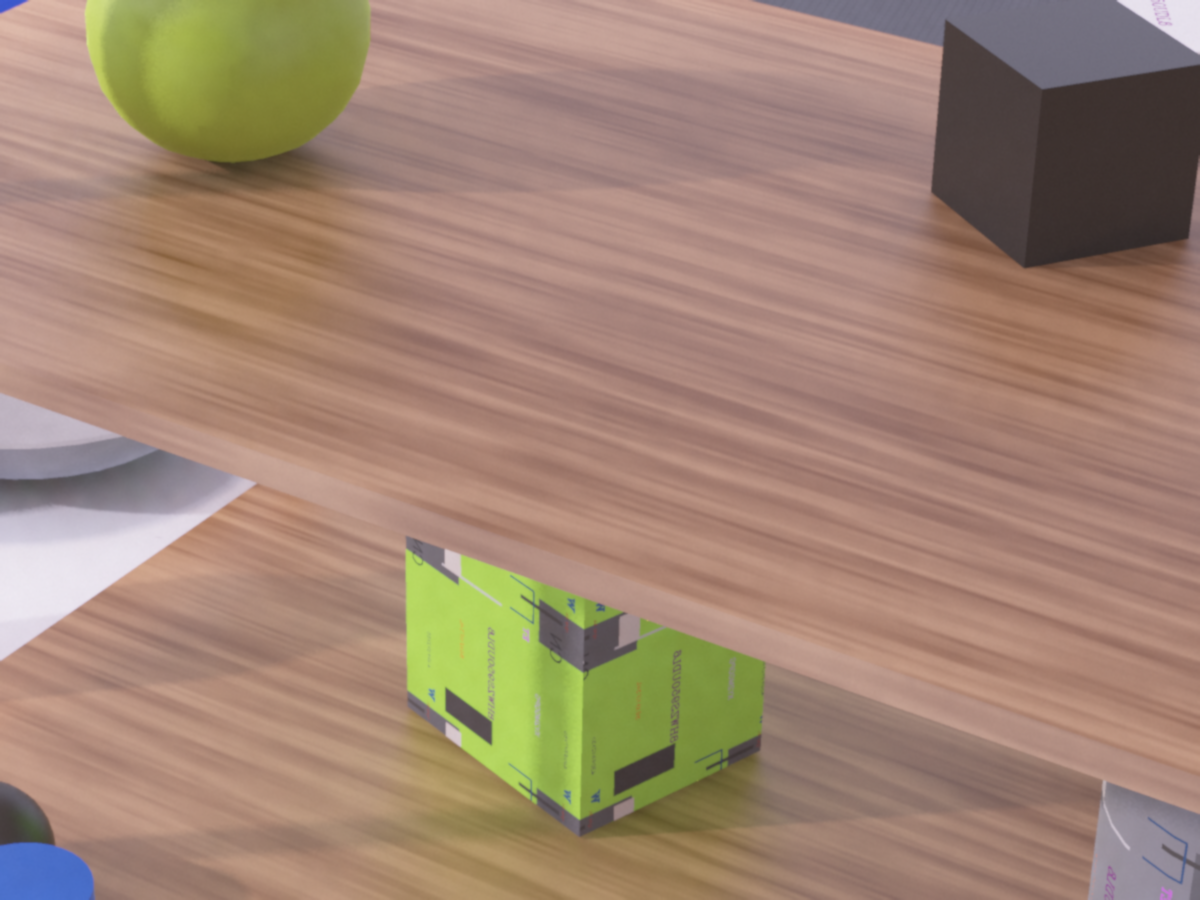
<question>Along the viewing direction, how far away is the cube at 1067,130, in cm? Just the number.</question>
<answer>66</answer>
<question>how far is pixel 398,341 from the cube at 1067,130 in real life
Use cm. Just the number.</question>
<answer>15</answer>
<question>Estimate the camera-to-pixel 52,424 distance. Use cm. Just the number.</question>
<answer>100</answer>
